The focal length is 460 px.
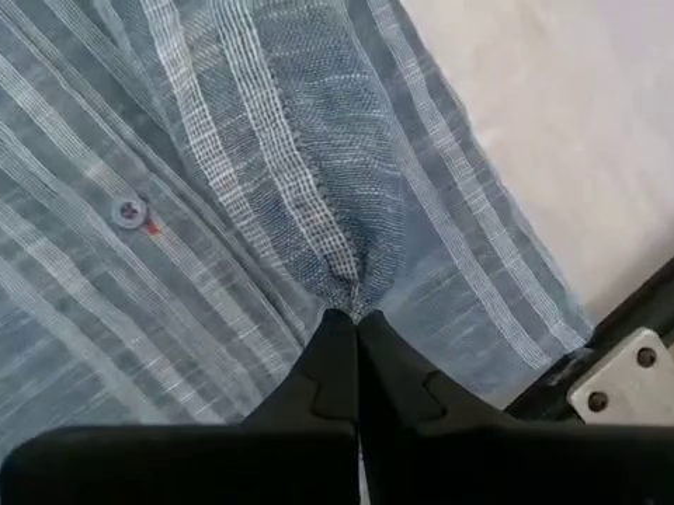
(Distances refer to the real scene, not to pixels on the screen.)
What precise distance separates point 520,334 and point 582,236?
2.16 inches

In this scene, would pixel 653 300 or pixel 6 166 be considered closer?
pixel 6 166

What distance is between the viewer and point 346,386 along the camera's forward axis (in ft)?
0.225

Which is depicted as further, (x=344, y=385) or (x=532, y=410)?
(x=532, y=410)

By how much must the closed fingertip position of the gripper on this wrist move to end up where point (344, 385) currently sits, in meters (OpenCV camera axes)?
(-0.002, 0.001, -0.041)

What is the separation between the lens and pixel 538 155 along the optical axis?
20.9 cm

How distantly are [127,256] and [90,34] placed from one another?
0.263 feet

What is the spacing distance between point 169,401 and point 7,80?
132 millimetres

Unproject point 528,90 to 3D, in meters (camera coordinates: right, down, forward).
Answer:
(0.083, -0.071, 0.203)

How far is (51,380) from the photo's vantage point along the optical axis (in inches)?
6.49

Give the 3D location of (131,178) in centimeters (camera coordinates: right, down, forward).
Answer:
(-7.6, -2.7, 16.3)

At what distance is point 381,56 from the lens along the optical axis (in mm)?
184

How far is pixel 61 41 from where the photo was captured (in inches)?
6.02

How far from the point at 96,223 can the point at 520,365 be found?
195mm

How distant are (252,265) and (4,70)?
0.111 m

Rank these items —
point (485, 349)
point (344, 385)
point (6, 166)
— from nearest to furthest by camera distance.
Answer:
1. point (344, 385)
2. point (6, 166)
3. point (485, 349)

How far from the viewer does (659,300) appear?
8.91 inches

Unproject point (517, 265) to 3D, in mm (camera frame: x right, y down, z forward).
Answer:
(81, 6, 211)

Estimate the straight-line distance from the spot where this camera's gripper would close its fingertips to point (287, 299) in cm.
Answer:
7.6

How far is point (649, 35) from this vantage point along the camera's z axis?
0.704ft

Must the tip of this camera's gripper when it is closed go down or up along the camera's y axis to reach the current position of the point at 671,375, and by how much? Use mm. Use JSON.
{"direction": "down", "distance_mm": 38}

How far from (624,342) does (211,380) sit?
18.8 cm

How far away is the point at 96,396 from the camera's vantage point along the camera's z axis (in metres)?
0.169

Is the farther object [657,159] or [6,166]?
[657,159]

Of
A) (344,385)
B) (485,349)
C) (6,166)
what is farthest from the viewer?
(485,349)

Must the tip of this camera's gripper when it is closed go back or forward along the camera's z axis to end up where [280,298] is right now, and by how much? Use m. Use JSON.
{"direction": "forward", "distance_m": 0.072}

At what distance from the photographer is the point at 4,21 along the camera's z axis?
5.79 inches
